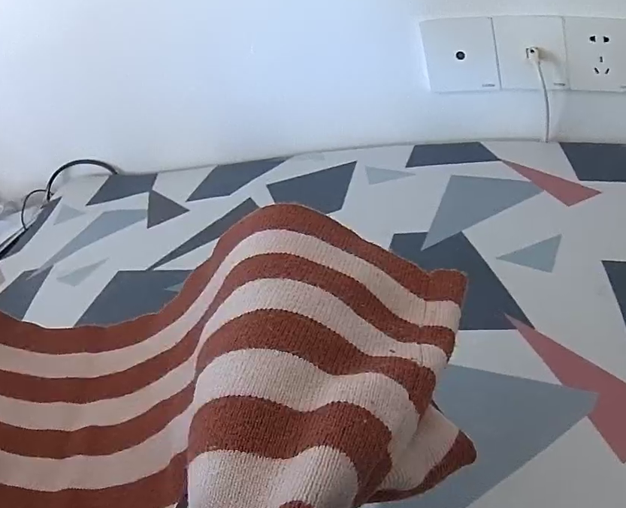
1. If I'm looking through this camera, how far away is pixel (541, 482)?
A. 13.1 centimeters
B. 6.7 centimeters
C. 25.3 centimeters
C
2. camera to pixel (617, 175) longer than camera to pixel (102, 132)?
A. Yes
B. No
B
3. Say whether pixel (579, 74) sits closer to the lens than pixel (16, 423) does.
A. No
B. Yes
A
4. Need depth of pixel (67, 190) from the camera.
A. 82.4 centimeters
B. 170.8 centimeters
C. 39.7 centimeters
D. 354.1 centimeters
A
